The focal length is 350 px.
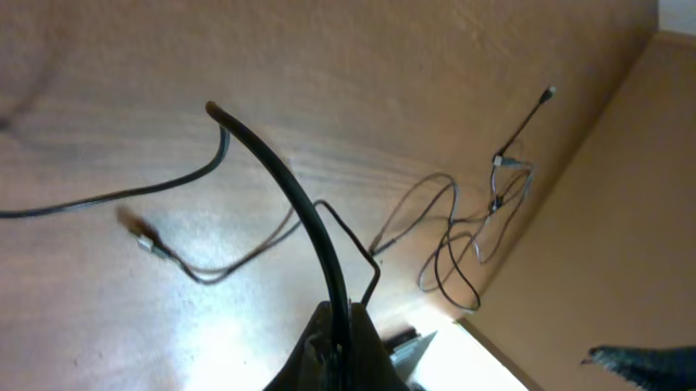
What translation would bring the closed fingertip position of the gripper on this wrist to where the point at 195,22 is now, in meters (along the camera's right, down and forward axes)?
(-0.079, -0.124, 0.087)

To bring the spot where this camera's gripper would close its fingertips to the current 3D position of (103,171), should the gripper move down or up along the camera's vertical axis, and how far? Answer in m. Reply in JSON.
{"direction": "up", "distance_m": 0.048}

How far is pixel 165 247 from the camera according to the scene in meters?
0.241

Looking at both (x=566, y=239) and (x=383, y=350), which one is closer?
(x=383, y=350)

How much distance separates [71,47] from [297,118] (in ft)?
0.437

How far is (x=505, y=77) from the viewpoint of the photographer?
42.2cm

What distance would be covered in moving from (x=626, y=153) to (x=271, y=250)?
846mm

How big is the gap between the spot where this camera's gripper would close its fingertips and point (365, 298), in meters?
0.407

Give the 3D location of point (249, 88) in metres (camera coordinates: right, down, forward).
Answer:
(-0.062, -0.068, 0.221)

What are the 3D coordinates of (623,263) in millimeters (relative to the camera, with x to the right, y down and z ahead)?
(610, 149, 774)

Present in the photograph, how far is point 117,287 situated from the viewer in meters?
0.233

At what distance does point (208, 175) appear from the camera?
0.234m

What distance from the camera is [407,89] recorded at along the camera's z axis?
0.319m

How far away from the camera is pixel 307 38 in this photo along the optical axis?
8.98 inches

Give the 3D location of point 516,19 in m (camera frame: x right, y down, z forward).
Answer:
(0.178, -0.189, 0.372)

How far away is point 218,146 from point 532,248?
2.931 feet

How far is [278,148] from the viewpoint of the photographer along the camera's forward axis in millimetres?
259

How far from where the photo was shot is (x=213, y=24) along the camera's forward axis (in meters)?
0.188

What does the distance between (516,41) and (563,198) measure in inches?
23.72

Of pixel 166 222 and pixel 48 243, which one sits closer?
pixel 48 243

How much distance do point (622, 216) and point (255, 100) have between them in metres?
0.878

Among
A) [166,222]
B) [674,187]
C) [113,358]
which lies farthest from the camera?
[674,187]

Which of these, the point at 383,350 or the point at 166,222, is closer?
the point at 383,350

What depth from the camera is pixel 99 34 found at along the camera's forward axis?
0.160 m

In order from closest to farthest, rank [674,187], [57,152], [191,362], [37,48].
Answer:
[37,48], [57,152], [191,362], [674,187]

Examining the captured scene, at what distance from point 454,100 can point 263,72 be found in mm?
228

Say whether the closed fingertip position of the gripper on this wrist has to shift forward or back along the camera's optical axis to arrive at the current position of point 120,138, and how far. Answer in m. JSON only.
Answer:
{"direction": "forward", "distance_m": 0.092}
